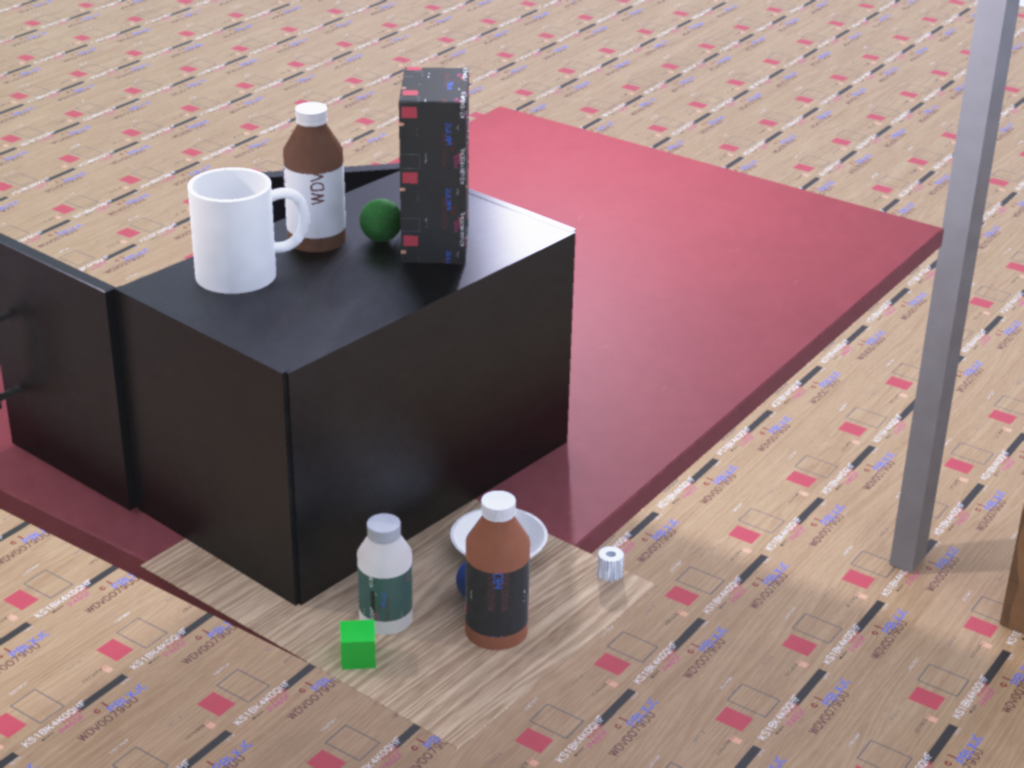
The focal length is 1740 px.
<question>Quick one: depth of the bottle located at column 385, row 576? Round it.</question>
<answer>1.6 metres</answer>
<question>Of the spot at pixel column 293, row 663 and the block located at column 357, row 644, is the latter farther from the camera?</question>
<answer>No</answer>
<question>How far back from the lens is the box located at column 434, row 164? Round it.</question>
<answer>1.6 metres</answer>
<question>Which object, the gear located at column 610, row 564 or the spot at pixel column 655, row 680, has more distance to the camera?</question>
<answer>The spot at pixel column 655, row 680</answer>
